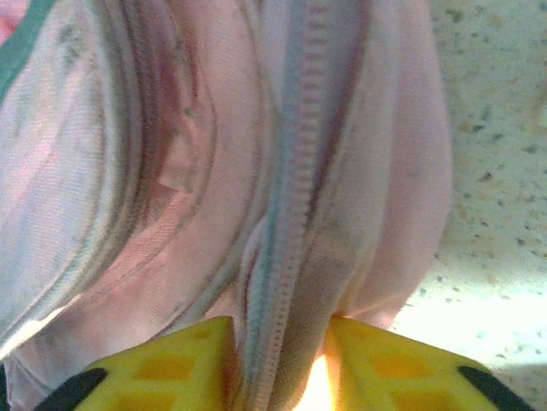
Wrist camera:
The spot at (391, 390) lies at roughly 6 centimetres from the camera.
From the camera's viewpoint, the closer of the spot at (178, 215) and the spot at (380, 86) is the spot at (380, 86).
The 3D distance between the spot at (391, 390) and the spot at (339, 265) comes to 4 centimetres.
